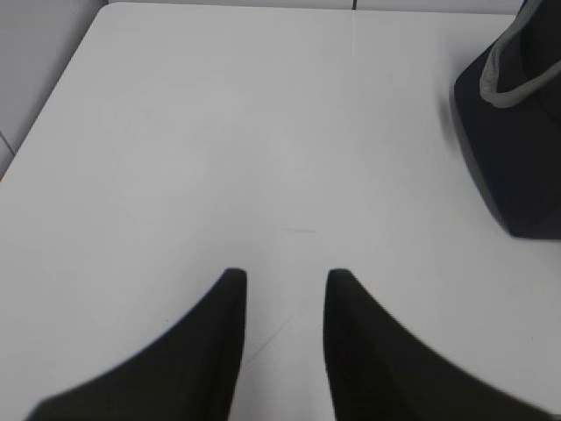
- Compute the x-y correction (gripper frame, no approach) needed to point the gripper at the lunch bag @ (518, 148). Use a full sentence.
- The in-plane displacement from the gripper axis to the lunch bag @ (518, 148) amounts to 22.3 centimeters to the right and 3.4 centimeters down.
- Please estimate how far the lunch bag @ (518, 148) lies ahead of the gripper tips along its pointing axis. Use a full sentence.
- The forward offset of the lunch bag @ (518, 148) from the gripper's fingertips along the gripper's pointing direction is 30.5 centimeters.
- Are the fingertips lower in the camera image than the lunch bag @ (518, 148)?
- Yes.
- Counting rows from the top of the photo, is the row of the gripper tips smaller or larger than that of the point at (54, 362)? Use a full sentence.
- The row number is smaller for the gripper tips.
